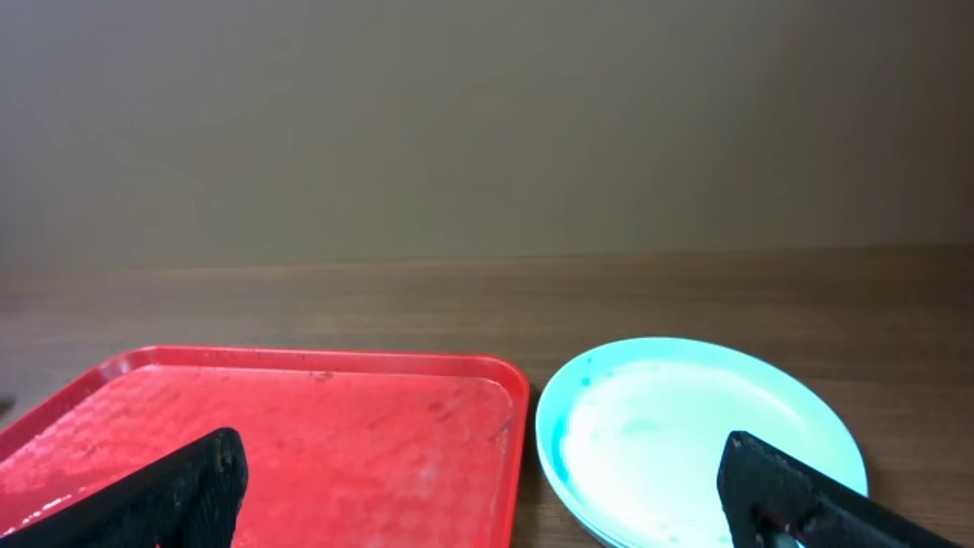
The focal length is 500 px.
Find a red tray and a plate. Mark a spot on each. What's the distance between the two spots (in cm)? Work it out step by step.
Red tray: pixel (384, 433), depth: about 34.8 cm
Plate: pixel (647, 401), depth: about 34.6 cm
Offset in the image plane: about 18.7 cm
Depth offset = 34.8 - 34.6 = 0.2 cm
Total distance = sqrt(offset in the image plane^2 + depth offset^2) = sqrt(18.7^2 + 0.2^2) = 18.7 cm
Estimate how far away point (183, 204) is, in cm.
63.7
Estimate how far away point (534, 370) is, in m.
0.403
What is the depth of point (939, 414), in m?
0.324
